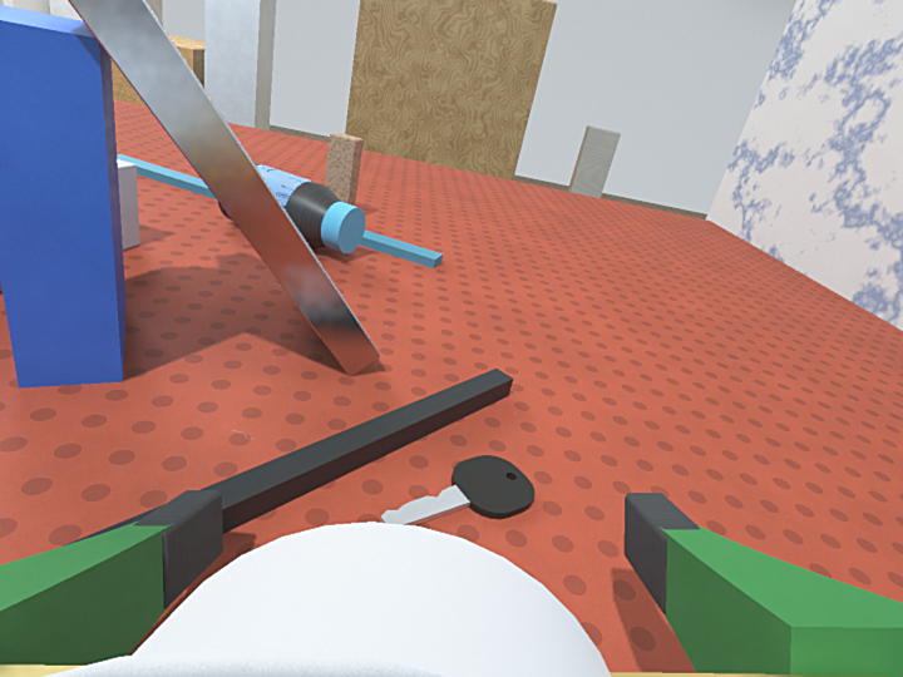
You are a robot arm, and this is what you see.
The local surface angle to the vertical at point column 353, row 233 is 0°.
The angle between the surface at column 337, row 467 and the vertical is 0°.
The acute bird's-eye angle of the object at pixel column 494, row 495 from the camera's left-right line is 34°.
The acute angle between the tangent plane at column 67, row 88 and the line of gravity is 0°.
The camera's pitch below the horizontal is 26°.
